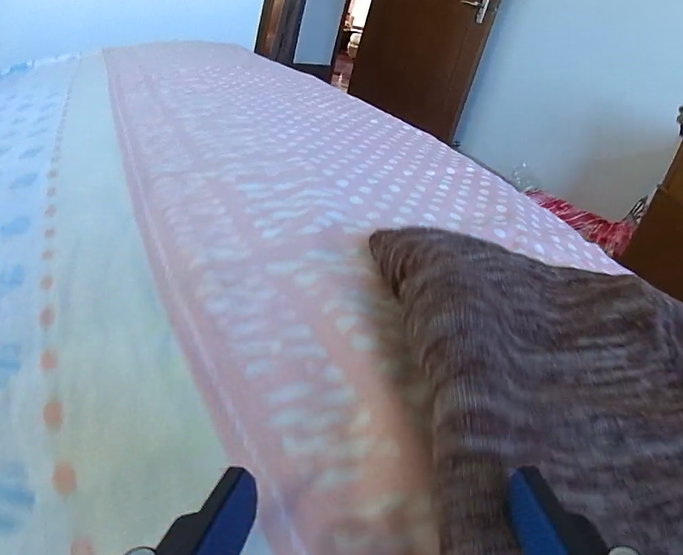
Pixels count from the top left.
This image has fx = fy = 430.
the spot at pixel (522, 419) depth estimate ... 16 cm
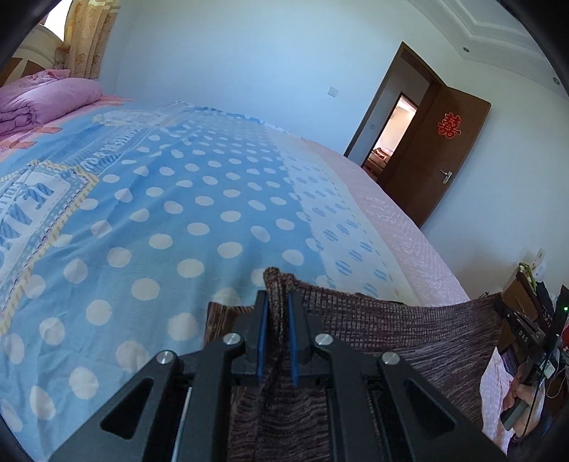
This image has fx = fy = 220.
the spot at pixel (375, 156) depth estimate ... 413 cm
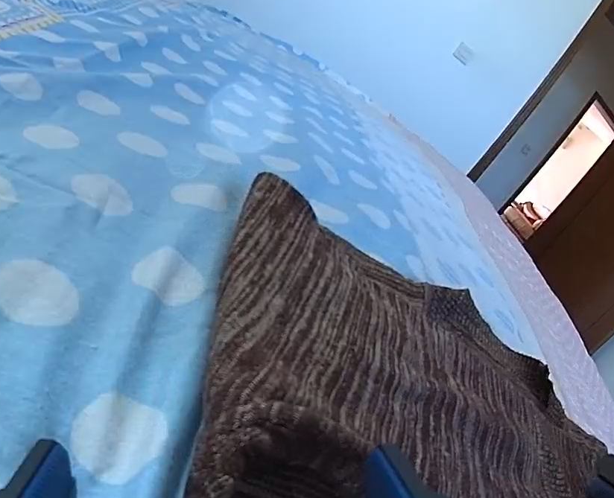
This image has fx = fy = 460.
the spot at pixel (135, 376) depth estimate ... 13 cm
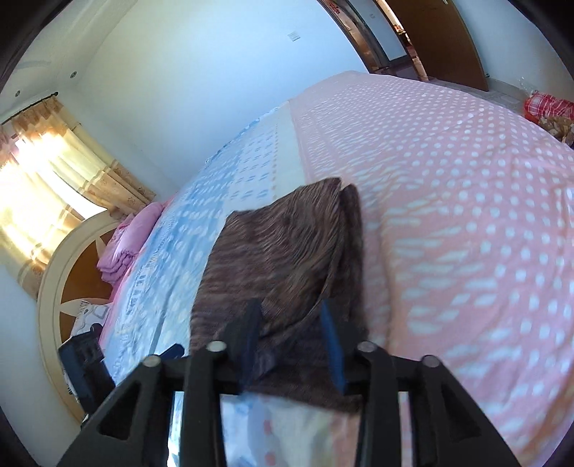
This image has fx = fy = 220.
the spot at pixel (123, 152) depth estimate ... 173 cm
